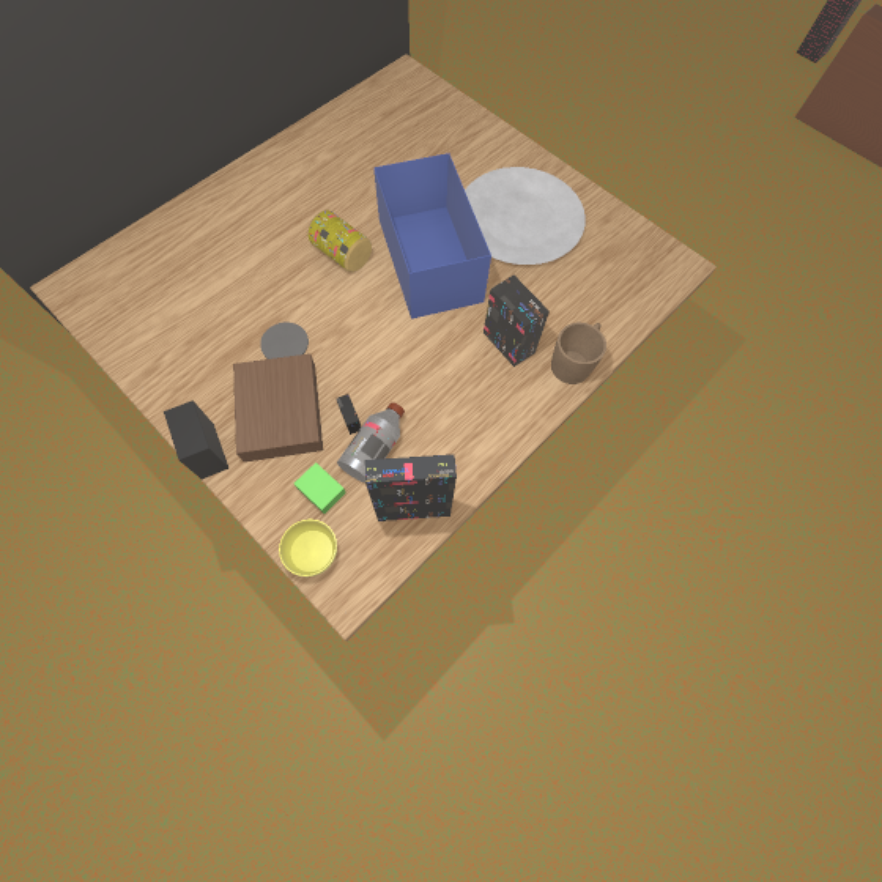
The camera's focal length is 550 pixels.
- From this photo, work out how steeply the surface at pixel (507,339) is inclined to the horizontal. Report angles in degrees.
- Approximately 90°.
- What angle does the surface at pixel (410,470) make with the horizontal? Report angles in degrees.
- Approximately 0°.
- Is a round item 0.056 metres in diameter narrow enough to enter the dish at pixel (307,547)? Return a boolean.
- True
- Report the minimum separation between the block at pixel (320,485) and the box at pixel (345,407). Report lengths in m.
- Approximately 0.079 metres.
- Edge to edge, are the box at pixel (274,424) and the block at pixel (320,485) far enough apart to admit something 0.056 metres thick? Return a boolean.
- False
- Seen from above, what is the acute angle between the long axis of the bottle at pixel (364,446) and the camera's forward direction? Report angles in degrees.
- Approximately 27°.
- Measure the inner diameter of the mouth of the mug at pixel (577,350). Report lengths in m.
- Approximately 0.077 metres.
